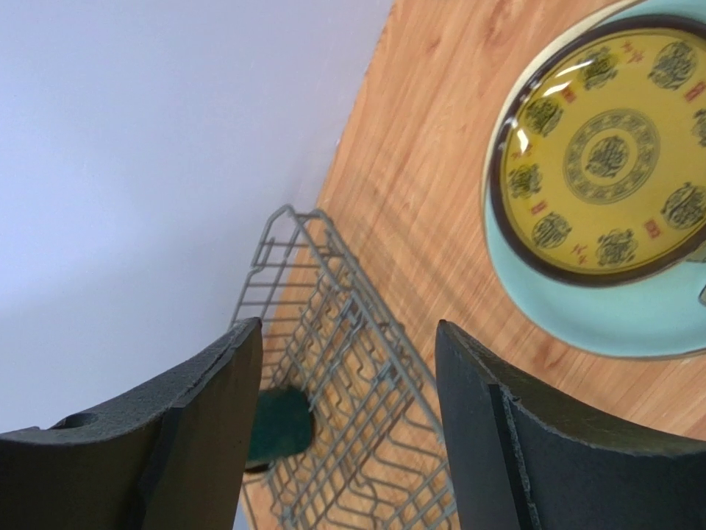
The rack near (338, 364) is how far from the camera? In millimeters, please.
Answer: 542 millimeters.
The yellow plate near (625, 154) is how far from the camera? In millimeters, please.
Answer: 272 millimeters.
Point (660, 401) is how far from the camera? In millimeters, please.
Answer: 276 millimeters.
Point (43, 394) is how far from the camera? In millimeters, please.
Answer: 582 millimeters.
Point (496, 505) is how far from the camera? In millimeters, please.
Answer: 82 millimeters.
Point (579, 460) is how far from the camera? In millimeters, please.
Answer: 54 millimeters.
